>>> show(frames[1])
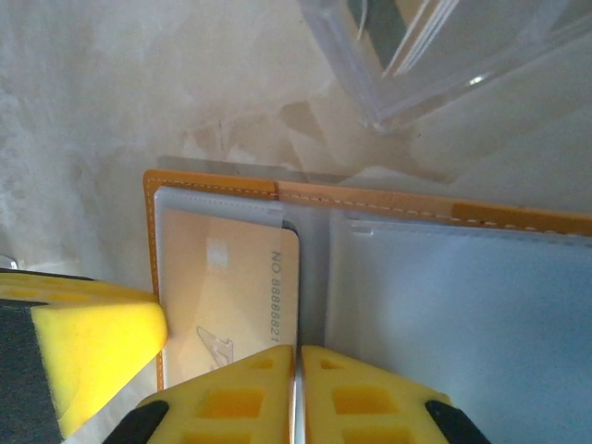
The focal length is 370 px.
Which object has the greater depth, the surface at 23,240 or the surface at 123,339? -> the surface at 23,240
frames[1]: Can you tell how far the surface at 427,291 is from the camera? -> around 7.5 centimetres
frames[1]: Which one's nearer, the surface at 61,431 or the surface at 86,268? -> the surface at 61,431
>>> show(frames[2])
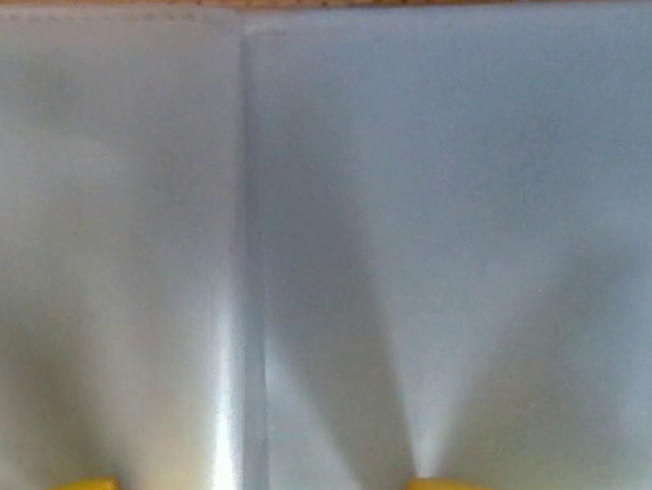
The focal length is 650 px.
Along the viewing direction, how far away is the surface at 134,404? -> around 8.7 centimetres
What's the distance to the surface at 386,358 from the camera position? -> around 8.8 centimetres
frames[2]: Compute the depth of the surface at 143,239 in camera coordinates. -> around 8.2 centimetres
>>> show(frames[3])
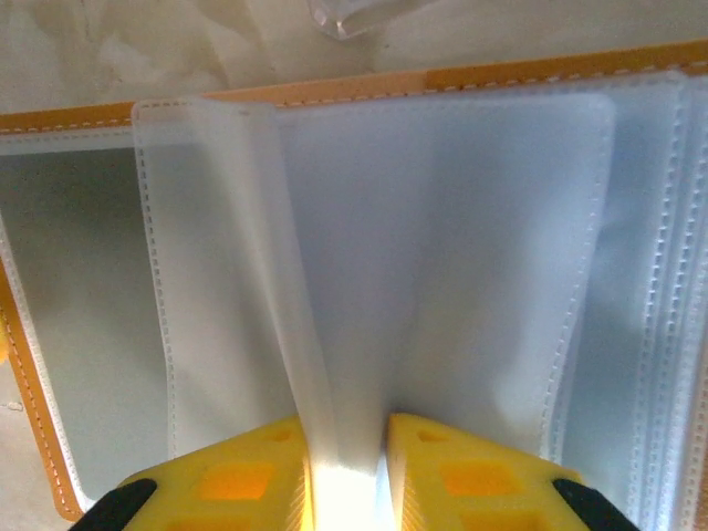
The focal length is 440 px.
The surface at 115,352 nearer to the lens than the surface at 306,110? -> no
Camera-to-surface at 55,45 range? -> around 8.7 centimetres
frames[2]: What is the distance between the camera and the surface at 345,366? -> around 8.8 centimetres
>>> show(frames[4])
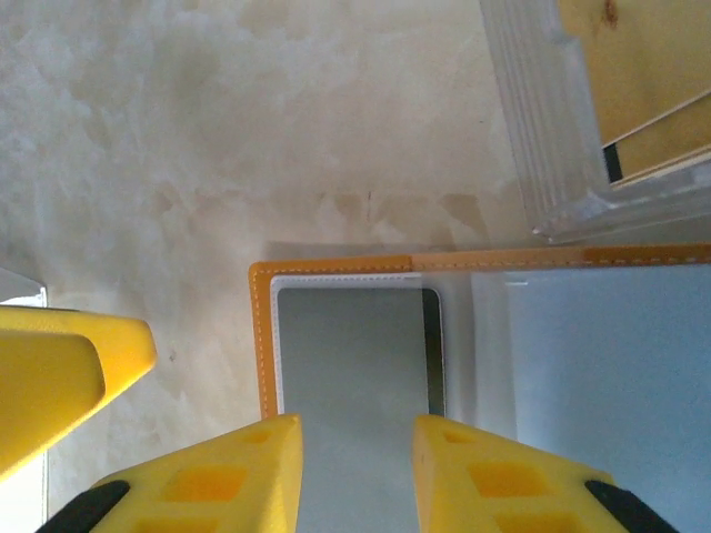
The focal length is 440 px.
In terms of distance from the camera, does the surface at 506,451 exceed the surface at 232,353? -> no
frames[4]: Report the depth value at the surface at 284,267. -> around 15.0 centimetres
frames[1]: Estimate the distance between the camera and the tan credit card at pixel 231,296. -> around 10.4 centimetres
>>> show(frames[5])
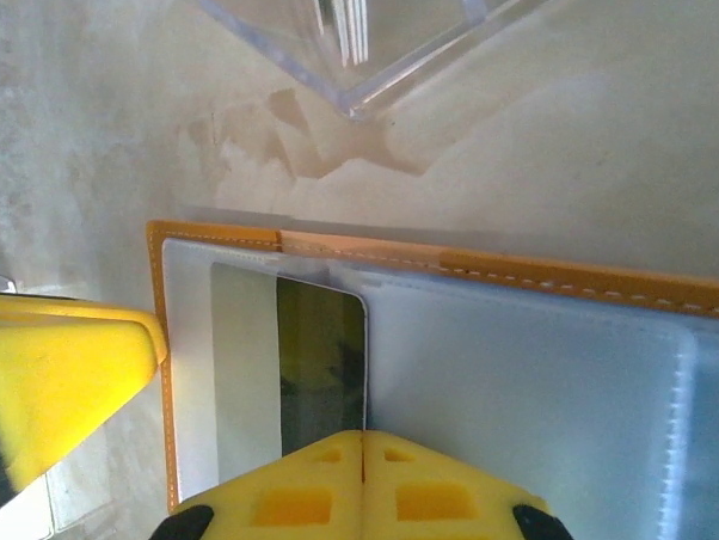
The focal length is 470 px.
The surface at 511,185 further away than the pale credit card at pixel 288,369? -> no
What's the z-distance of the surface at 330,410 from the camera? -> around 10.1 centimetres
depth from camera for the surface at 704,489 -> around 6.2 centimetres
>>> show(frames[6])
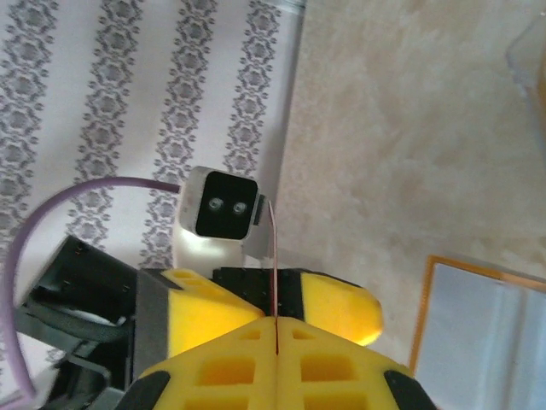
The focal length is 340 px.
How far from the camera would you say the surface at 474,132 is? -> around 24.0 centimetres
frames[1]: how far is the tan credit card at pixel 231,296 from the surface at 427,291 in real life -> around 5.4 centimetres
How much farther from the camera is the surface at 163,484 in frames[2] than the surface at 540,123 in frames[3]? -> 2.2 centimetres
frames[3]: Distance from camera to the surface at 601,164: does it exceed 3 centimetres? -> yes
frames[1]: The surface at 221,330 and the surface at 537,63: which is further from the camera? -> the surface at 221,330
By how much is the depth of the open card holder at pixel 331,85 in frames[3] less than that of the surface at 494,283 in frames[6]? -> 13.0 centimetres
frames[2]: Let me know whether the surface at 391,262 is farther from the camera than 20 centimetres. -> no
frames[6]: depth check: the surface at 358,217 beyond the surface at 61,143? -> no
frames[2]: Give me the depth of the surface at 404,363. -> around 8.9 centimetres
